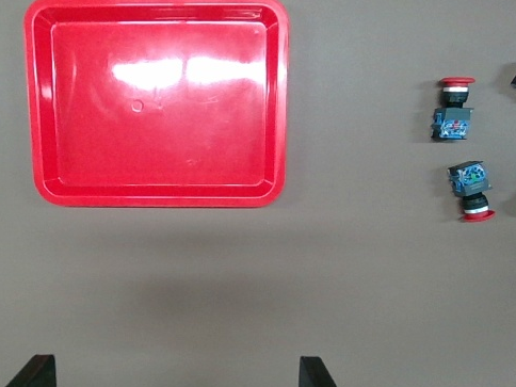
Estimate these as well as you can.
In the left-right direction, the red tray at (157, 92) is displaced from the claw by 54 mm left.
